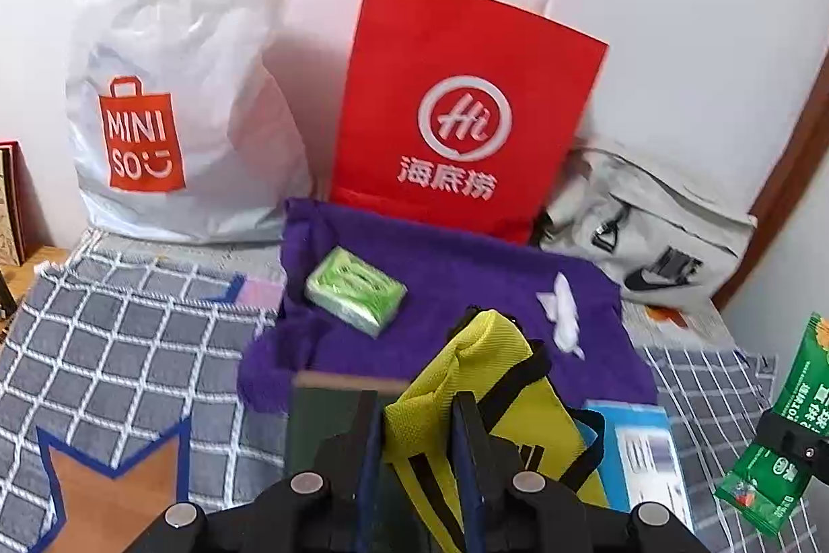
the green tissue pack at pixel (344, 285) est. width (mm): 54
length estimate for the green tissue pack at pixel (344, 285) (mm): 79
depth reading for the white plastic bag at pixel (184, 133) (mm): 260
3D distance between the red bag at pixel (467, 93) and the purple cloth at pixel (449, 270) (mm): 182
